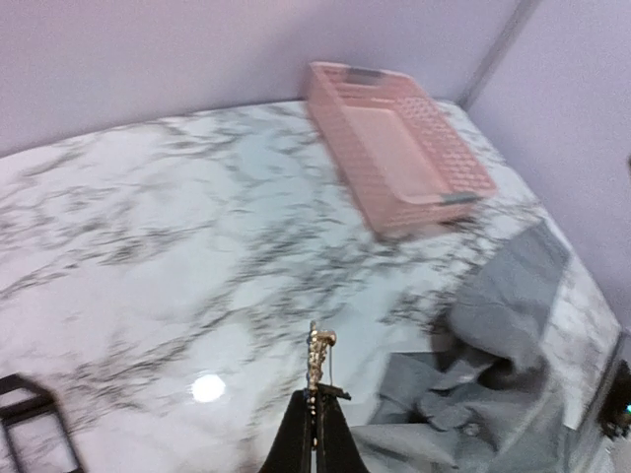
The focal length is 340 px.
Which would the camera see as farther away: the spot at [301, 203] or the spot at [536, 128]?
spot at [536, 128]

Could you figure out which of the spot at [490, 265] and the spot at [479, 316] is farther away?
spot at [490, 265]

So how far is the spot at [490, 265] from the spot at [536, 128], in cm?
45

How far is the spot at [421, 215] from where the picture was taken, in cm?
42

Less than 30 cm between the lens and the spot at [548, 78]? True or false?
False

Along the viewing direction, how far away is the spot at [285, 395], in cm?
29

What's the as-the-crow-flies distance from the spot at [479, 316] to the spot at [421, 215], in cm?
16

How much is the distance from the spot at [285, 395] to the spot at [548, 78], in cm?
82

